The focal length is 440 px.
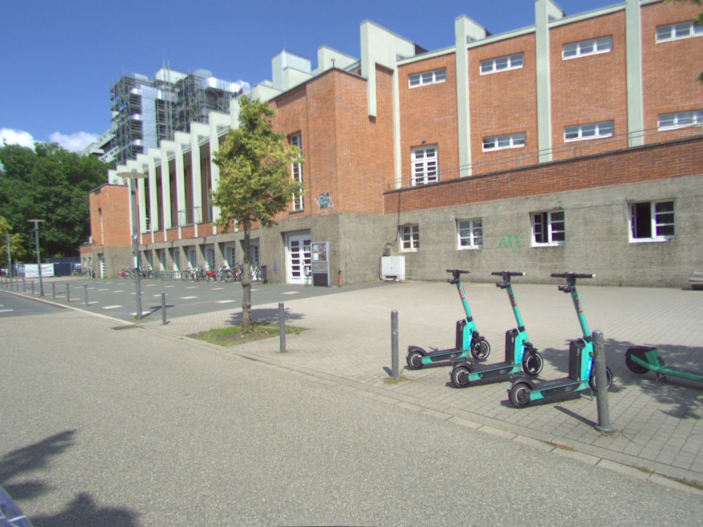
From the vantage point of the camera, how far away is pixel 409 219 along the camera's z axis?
19.4 m

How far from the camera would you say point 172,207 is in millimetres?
41725

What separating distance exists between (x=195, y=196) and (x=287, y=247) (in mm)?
14334

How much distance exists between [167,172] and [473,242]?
94.6ft

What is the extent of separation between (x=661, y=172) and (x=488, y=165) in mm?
7501

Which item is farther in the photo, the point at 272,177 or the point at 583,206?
the point at 583,206

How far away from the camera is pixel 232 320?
10.3 meters

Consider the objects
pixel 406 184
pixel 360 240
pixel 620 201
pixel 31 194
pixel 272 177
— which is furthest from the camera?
pixel 31 194

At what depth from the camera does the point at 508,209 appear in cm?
1622

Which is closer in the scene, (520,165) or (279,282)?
(520,165)

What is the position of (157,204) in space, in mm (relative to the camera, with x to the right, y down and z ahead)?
(-19729, -5776, 43550)

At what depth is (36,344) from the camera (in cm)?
800

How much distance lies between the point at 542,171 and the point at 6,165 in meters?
74.9

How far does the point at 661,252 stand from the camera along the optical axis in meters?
13.1

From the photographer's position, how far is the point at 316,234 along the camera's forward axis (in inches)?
765

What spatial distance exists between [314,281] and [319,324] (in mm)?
10418

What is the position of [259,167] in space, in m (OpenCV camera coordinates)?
(-1.73, -1.75, 8.16)

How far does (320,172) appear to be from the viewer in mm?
18956

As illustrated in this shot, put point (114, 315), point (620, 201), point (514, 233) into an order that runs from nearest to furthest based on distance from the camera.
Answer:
point (114, 315)
point (620, 201)
point (514, 233)

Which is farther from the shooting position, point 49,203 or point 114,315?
point 49,203

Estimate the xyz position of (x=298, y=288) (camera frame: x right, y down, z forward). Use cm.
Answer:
(-216, 100, 1787)

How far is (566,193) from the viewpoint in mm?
14855

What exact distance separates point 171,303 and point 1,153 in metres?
68.7
